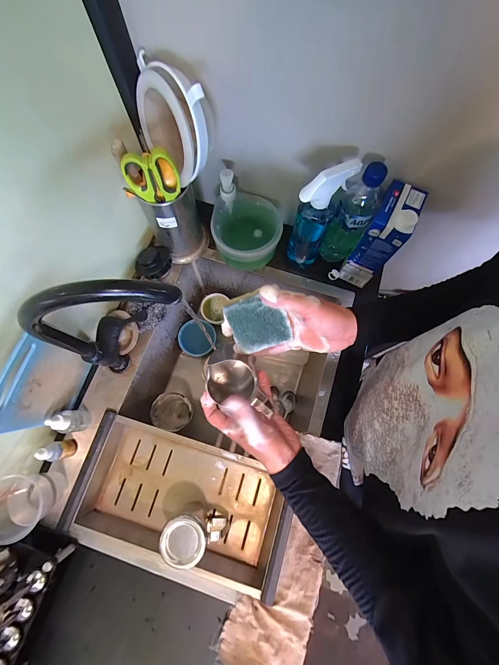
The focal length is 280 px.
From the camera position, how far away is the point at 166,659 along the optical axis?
1.481 feet

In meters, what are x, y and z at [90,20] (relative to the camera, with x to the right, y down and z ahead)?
(-0.188, -0.371, 0.337)

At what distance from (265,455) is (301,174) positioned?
0.477 m

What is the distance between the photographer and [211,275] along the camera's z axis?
0.698m

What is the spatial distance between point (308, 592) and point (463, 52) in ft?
2.411

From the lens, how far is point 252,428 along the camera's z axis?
0.341 m

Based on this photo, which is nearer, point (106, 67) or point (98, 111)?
point (106, 67)

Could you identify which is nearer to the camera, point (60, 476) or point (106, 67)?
point (106, 67)

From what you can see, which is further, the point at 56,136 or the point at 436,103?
the point at 56,136

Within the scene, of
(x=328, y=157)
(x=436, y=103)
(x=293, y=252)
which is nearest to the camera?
(x=436, y=103)

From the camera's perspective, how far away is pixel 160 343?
627 mm

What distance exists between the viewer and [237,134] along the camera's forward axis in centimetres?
49.2

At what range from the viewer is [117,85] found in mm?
405

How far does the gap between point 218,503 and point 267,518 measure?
0.097 meters

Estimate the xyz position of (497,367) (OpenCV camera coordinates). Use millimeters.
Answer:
(187, 27, 214)

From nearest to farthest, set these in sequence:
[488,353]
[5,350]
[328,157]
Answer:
[488,353]
[5,350]
[328,157]

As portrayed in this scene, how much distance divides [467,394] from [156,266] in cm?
52.5

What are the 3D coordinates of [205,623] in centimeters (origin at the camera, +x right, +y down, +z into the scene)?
(-7.0, 46.5, 45.4)

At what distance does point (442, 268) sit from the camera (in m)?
0.617

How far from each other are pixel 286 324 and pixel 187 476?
0.381 metres

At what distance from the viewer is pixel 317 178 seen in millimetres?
415

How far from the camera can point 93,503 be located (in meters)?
0.535

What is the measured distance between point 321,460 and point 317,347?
0.243m
